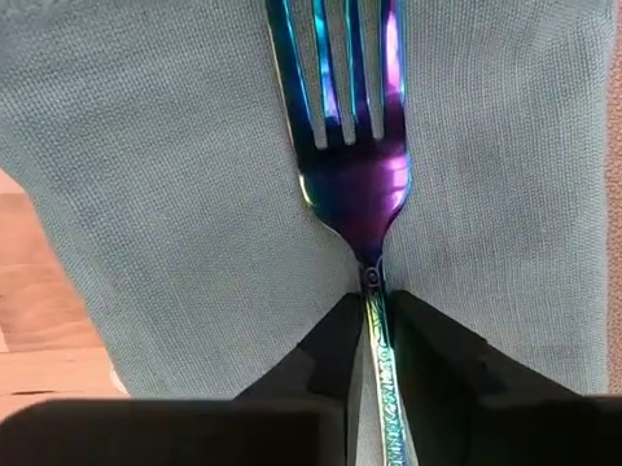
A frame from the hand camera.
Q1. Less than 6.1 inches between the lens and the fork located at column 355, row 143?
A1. yes

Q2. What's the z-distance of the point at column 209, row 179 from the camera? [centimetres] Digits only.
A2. 10

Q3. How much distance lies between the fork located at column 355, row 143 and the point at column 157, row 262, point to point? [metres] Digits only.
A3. 0.06

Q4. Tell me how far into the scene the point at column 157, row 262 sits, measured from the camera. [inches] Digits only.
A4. 4

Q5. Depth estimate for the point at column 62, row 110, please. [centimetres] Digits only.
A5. 9

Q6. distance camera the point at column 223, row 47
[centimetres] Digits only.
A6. 9

